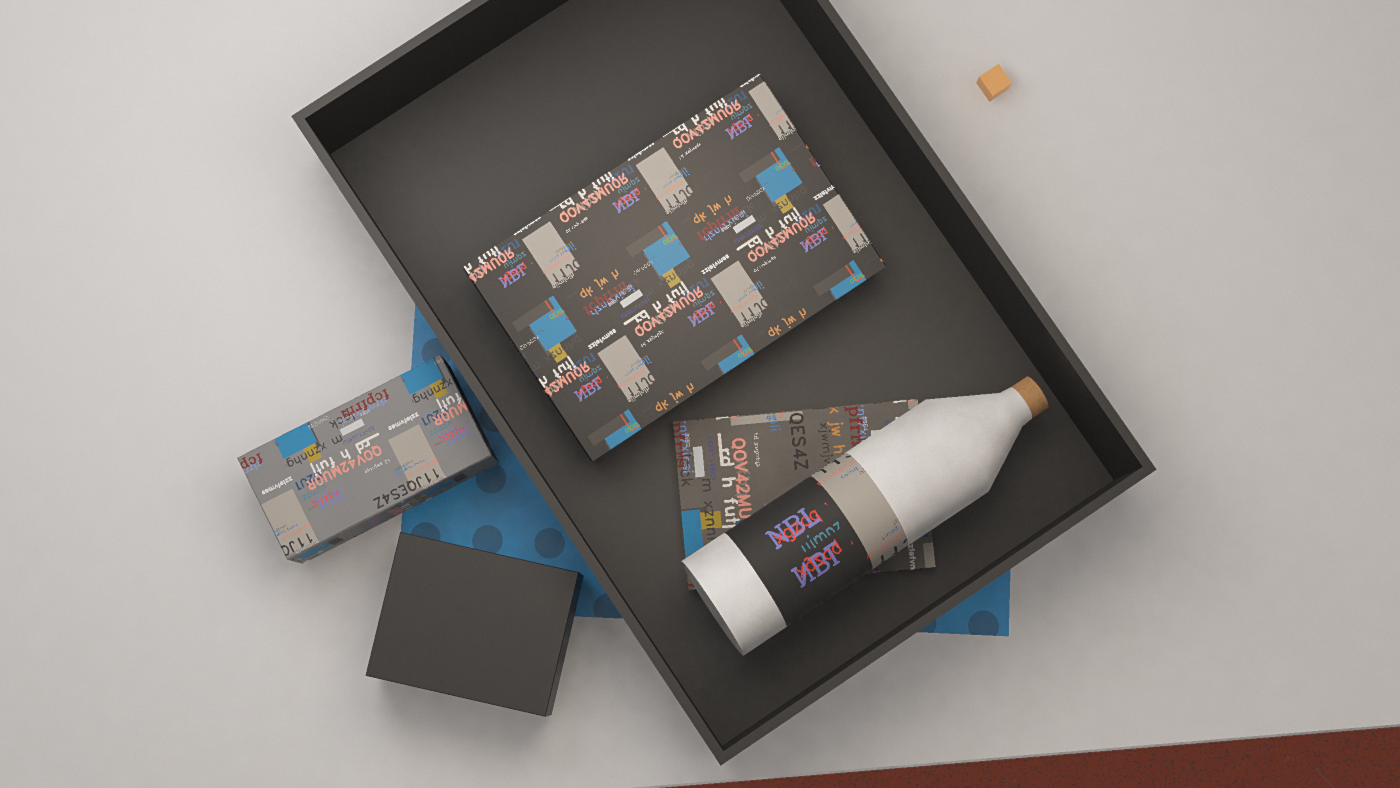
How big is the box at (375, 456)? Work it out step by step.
True span ≈ 18.1 cm
Edge pixels: (264, 513), (471, 408)
Apparent span = sqrt((471 - 264)^2 + (513 - 408)^2) = 232 px
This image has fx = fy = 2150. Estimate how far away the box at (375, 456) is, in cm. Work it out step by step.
Distance from the camera = focal length * true span / apparent span = 2150 * 18.1 / 232 = 167.7 cm
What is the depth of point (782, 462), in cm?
174.0
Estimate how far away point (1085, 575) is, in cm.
174.3
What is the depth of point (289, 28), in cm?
180.2
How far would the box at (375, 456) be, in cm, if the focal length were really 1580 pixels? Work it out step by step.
Distance from the camera = focal length * true span / apparent span = 1580 * 18.1 / 232 = 123.3 cm
